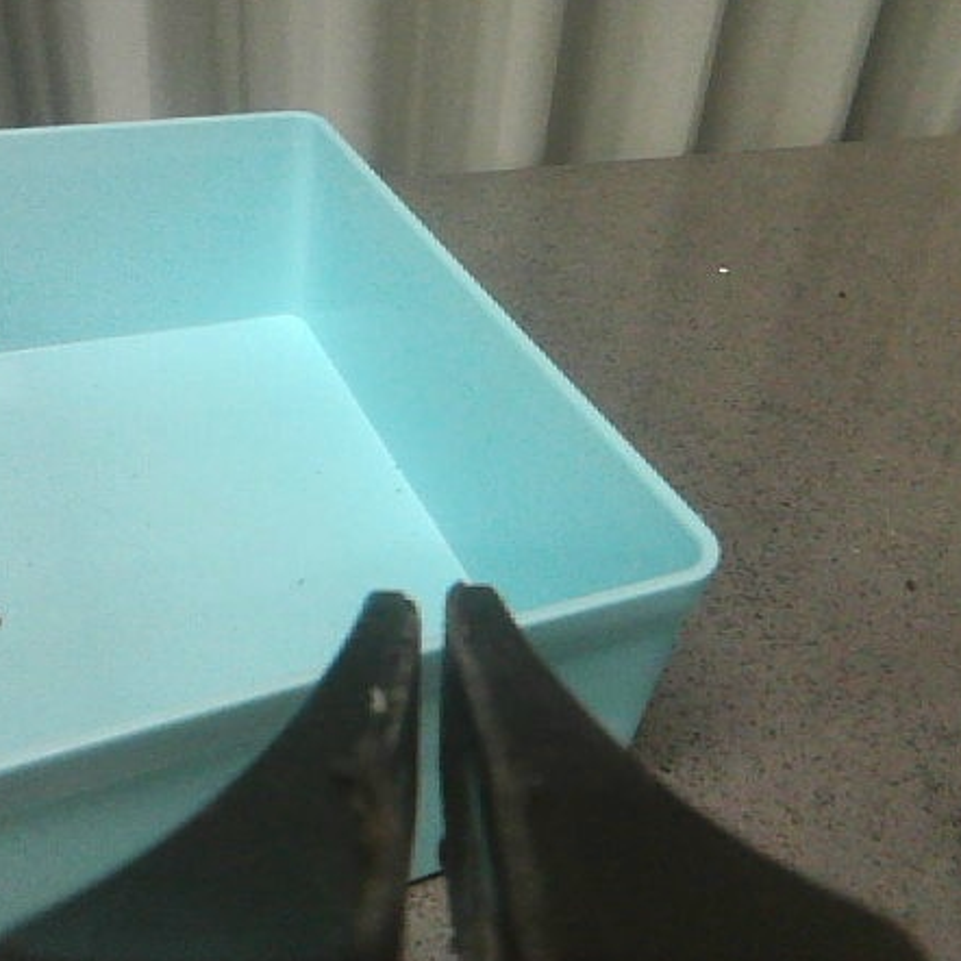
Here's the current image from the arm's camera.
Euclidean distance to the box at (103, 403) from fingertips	36.5 cm
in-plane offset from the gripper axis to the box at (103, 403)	left: 13.3 cm, then down: 8.3 cm
